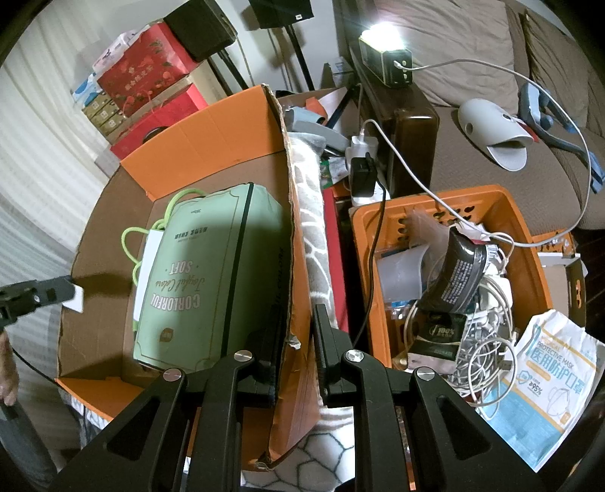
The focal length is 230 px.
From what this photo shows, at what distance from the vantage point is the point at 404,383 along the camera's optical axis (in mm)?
65

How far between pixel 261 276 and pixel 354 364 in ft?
0.226

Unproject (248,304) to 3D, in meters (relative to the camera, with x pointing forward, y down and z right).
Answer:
(0.112, 0.026, -0.024)

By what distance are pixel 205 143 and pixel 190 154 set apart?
2.6 cm

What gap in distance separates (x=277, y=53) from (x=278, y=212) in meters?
0.974

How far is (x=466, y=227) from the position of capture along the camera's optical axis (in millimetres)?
248

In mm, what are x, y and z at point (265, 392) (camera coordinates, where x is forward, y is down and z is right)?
(65, 45, -10)

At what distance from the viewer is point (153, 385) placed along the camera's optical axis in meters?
0.056

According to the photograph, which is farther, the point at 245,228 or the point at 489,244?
the point at 489,244

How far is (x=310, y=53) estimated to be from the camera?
2.318 ft

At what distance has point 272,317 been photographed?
0.099 metres

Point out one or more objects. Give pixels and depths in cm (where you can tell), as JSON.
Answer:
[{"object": "orange plastic crate", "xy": [533, 275]}, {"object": "green tissue pack", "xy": [204, 276], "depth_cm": 11.8}, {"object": "mask pack", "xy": [548, 378]}]

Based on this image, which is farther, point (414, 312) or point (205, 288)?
point (414, 312)

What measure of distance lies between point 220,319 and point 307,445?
118mm

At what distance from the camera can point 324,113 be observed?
557mm

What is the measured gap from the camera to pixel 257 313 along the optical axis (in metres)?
0.113

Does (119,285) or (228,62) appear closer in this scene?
(119,285)

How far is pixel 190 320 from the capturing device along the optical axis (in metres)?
0.108
